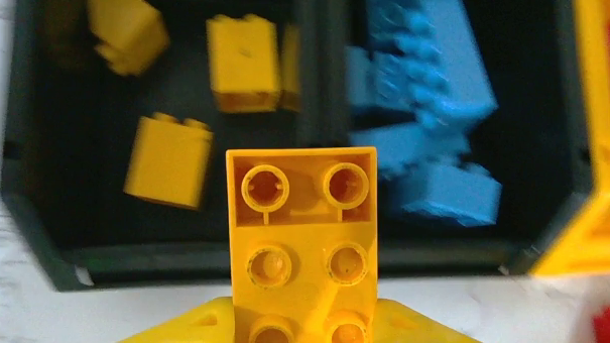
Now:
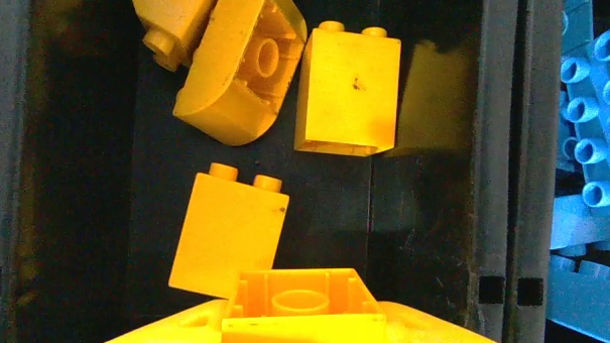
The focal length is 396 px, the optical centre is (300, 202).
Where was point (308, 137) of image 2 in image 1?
[219, 91]
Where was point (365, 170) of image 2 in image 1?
[274, 121]
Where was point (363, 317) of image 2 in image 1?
moved
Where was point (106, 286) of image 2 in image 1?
[93, 203]
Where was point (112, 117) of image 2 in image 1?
[89, 93]
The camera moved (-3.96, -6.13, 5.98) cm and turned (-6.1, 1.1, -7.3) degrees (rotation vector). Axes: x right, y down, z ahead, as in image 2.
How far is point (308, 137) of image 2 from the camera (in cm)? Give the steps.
Same point in image 1: (219, 91)
Lens distortion: small
Corrected for the turn = (219, 91) rotated by (6.1, -1.1, 7.3) degrees = (226, 33)
Disparity in y = 33 − 137 = -104 px
Pixels from centre = 33 − 202 = -169 px
Depth = (focal length × move down − pixels from centre × move ahead) ÷ disparity = (396 × (-6.13) − (-169) × 5.98) ÷ (-104) = (-2427.48 − (-1010.62)) ÷ (-104) = -1416.86 ÷ (-104) = 13.6 cm
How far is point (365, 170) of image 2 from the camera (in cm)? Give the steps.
Same point in image 1: (274, 121)
Lens distortion: small
Corrected for the turn = (274, 121) rotated by (6.1, -1.1, 7.3) degrees = (279, 73)
Disparity in y = 73 − 170 = -97 px
Pixels from centre = 73 − 202 = -129 px
Depth = (focal length × move down − pixels from centre × move ahead) ÷ disparity = (396 × (-6.13) − (-129) × 5.98) ÷ (-97) = (-2427.48 − (-771.42)) ÷ (-97) = -1656.06 ÷ (-97) = 17.1 cm
